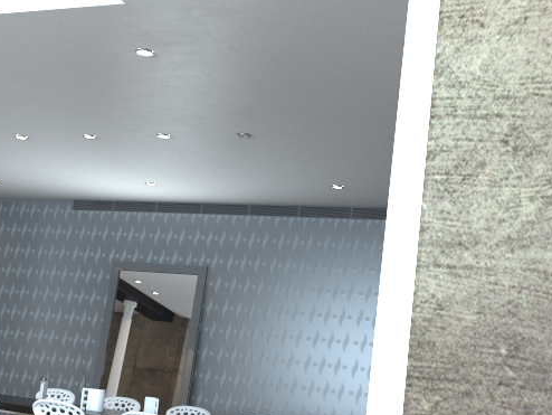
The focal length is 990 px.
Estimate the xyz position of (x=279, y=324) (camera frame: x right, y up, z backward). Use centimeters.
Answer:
(4, -123, -1036)

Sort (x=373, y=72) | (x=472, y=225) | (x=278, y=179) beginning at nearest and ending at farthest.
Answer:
(x=472, y=225) < (x=373, y=72) < (x=278, y=179)

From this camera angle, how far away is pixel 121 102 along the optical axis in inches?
282

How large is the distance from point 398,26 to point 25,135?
4.32 metres

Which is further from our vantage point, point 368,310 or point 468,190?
point 368,310

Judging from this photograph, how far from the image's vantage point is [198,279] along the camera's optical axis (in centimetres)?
1075

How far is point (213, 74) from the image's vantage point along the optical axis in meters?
6.31

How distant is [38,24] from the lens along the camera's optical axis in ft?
18.6

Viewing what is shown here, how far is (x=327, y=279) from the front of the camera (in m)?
10.3

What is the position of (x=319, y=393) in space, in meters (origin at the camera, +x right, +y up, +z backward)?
(0.44, -1.88, -10.05)

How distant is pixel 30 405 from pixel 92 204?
451cm

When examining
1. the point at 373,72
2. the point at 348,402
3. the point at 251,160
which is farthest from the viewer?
the point at 348,402

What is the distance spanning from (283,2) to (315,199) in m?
5.19

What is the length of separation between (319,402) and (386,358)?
7.75 metres

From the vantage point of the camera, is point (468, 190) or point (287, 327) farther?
point (287, 327)

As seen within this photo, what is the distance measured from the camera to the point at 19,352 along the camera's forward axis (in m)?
11.5

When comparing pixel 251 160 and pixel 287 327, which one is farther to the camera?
pixel 287 327

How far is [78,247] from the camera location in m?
11.5

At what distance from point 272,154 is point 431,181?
22.0 ft

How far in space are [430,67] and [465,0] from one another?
87 cm

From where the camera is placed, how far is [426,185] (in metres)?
1.66

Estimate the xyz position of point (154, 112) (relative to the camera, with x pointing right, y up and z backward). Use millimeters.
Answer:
(-898, 702, -7346)

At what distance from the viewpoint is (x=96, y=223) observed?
1143cm
